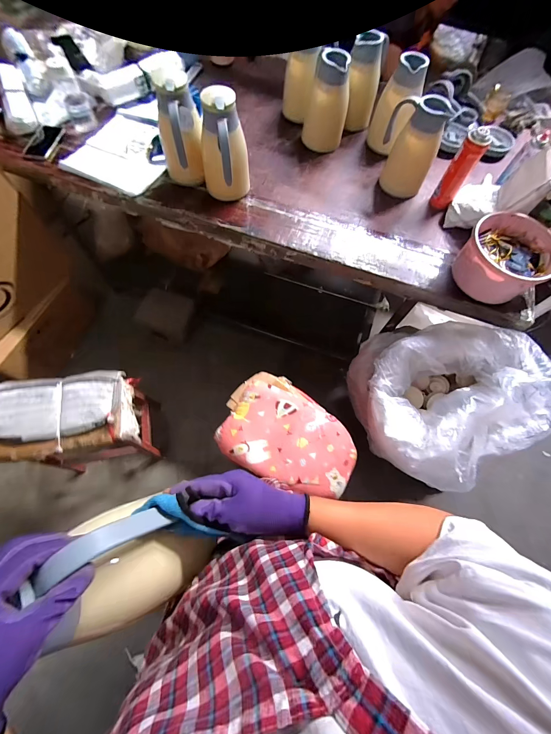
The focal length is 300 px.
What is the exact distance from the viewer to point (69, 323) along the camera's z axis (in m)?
1.390

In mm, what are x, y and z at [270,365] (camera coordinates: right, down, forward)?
(-26, -7, 1612)

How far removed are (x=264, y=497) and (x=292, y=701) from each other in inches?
7.35

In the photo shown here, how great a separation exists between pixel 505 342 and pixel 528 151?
66.2 cm

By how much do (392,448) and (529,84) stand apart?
1.959 m

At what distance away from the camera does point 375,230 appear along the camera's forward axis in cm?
96.3

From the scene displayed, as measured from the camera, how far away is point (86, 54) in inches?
43.13

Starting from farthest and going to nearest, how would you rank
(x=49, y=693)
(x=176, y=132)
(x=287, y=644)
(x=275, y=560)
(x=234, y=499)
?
1. (x=49, y=693)
2. (x=176, y=132)
3. (x=234, y=499)
4. (x=275, y=560)
5. (x=287, y=644)

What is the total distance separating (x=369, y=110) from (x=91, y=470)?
186.2 centimetres

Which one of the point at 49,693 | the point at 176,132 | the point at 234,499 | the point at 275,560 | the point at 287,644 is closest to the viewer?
the point at 287,644

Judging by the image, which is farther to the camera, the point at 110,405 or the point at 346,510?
the point at 110,405

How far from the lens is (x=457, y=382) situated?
0.993m

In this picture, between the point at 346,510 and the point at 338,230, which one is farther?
the point at 338,230

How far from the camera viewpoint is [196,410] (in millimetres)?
1469

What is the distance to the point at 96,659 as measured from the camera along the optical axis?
1156mm

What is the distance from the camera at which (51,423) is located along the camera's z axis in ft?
2.892

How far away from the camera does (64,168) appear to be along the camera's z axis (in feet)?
3.168

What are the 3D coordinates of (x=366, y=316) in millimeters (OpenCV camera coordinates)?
(486, -272, 1578)

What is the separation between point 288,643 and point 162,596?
23.2 centimetres

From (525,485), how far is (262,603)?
1.615m

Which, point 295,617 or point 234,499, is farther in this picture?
point 234,499

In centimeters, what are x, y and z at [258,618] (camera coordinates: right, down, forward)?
(-1.3, 19.8, 23.2)

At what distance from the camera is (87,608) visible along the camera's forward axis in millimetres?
296
